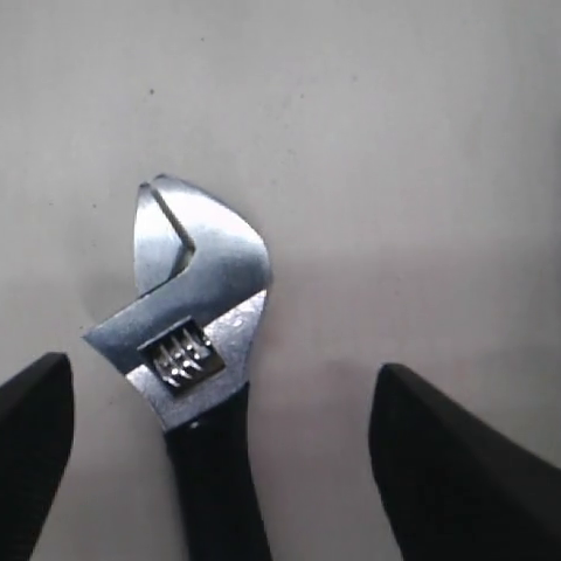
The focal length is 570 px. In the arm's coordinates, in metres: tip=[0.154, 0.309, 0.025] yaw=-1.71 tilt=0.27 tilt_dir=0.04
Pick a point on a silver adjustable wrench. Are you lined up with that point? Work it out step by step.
Silver adjustable wrench: at (180, 341)
Going straight down, the gripper lands at: (218, 385)
Offset right in the image ≈ -0.010 m
Offset up in the image ≈ 0.011 m
Image right, in the arm's axes = (cos(yaw), sin(yaw)) = (cos(-1.71), sin(-1.71)) = (-0.139, -0.990)
Image up, in the arm's axes = (-sin(yaw), cos(yaw)) = (0.990, -0.139)
Move = offset right × image right + offset up × image up = -0.010 × (-0.139, -0.990) + 0.011 × (0.990, -0.139) = (0.012, 0.008) m
Goal = tip + move = (0.154, 0.309) + (0.012, 0.008) = (0.166, 0.317) m
Distance to move = √(0.012² + 0.008²) = 0.014 m
Lined up (within 0.02 m)? 0.014 < 0.02, so yes
